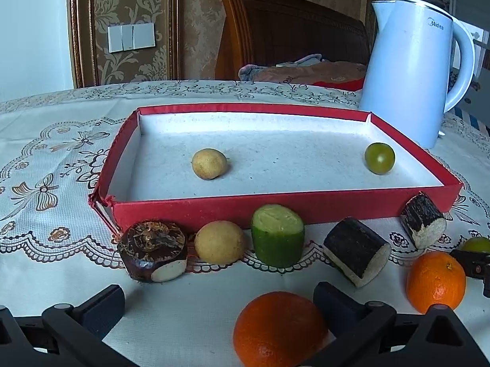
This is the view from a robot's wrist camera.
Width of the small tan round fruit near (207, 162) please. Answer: Around 3.0 centimetres across.
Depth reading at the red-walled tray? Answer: It's 31.3 centimetres away.
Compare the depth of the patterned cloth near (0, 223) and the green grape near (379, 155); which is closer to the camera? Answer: Pretty sure it's the patterned cloth.
